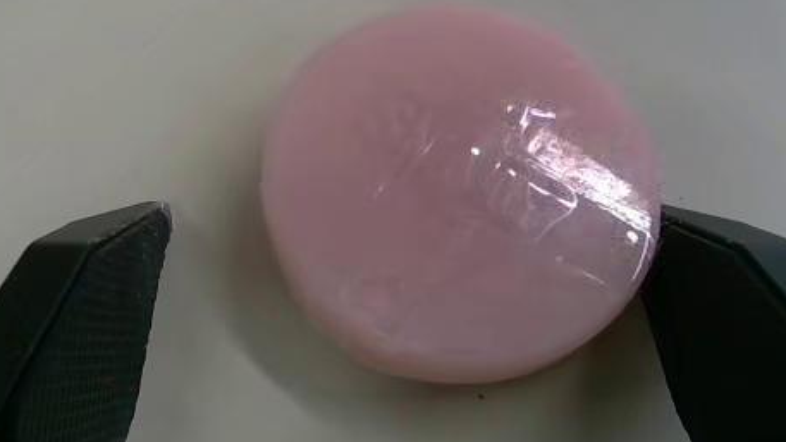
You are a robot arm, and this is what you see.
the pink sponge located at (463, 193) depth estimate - 8.2 centimetres
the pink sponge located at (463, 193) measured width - 5.0 centimetres
